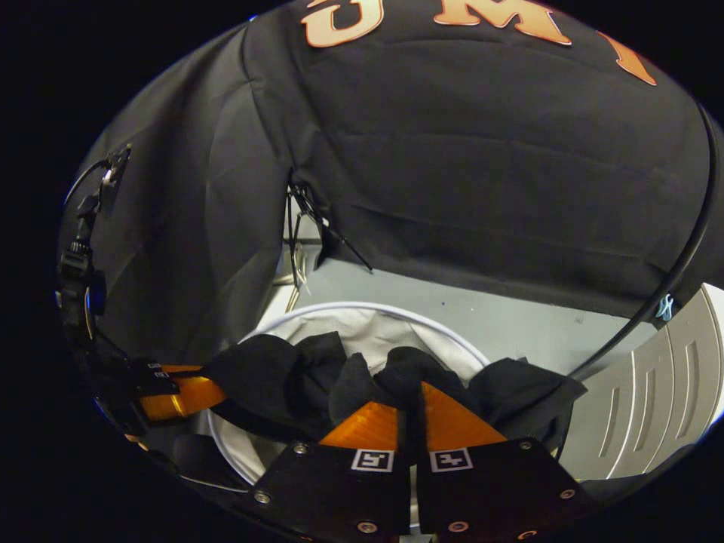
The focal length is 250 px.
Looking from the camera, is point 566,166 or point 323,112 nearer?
point 566,166

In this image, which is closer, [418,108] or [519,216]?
[418,108]

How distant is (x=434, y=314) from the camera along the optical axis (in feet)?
2.916

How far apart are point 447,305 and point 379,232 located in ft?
1.495

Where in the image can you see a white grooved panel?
[670, 377]

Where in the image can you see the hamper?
(367, 310)

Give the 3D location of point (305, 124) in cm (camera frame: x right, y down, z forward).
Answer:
(-24.7, -63.0, 73.8)

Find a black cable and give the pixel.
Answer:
(676, 271)

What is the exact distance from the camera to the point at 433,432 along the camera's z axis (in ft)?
0.282

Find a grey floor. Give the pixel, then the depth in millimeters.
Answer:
(526, 325), 749 millimeters

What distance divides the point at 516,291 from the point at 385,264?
2.000 ft

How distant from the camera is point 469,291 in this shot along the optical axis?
94.5 centimetres

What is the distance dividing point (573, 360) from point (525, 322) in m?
0.276

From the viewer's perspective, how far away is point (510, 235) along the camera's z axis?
728 millimetres

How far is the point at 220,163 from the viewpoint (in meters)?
0.709

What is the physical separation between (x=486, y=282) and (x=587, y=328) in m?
0.524

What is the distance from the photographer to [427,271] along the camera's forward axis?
103.2 centimetres

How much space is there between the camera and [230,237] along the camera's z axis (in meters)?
0.901

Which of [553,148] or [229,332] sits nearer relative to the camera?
[553,148]

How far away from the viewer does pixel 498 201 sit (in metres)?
0.659

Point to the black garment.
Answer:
[405,374]

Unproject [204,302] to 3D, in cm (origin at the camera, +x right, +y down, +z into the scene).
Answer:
(-68.9, 13.8, 86.7)
